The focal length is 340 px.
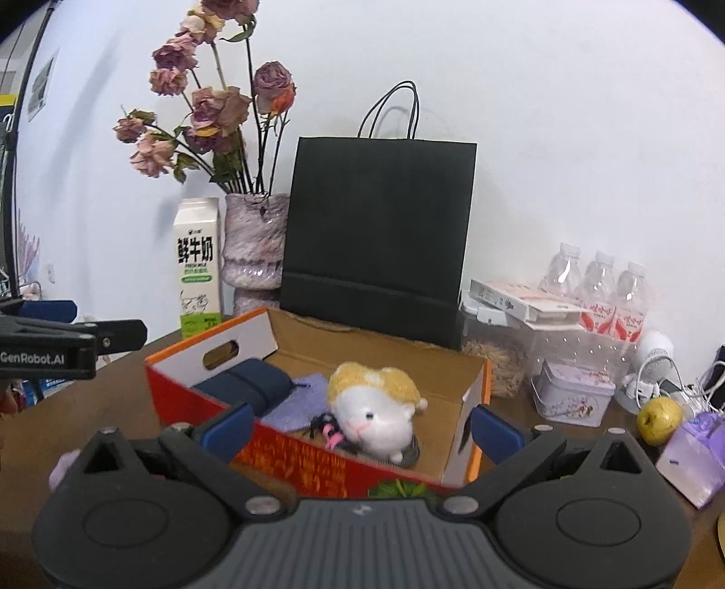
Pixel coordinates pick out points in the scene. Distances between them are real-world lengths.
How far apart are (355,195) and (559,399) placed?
37.6 centimetres

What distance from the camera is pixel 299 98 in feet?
1.626

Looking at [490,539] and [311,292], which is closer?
[490,539]

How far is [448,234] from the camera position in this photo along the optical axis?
384 millimetres

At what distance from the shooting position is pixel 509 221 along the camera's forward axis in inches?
18.17

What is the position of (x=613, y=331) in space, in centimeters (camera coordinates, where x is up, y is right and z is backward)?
(-0.7, 37.3, -40.3)

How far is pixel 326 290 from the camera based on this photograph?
1.525ft

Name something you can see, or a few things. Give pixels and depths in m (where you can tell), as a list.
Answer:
- brown wooden table (113, 408): 0.317 m
- lilac plastic packet (693, 457)
- yellow-green round fruit (659, 418)
- orange-rimmed cardboard box (290, 457): 0.244 m

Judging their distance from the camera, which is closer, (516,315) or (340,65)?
(516,315)

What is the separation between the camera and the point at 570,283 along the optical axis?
425mm

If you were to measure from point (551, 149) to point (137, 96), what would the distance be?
992 millimetres

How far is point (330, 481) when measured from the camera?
237 millimetres

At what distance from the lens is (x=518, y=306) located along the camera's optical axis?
1.197 feet

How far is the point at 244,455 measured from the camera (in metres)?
0.270

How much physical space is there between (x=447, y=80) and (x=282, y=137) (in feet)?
0.993

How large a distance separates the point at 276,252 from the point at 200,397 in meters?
0.281

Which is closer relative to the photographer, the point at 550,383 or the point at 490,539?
the point at 490,539

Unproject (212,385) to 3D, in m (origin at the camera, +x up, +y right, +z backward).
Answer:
(-0.062, -0.160, -0.327)
